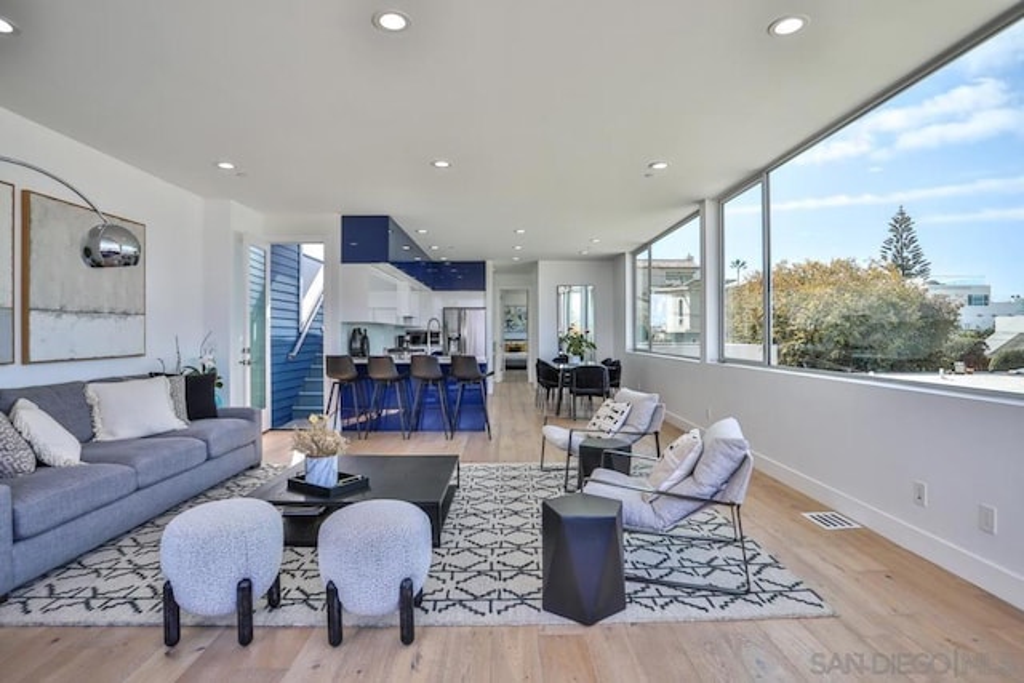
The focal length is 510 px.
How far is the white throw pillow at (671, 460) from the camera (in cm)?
273.0
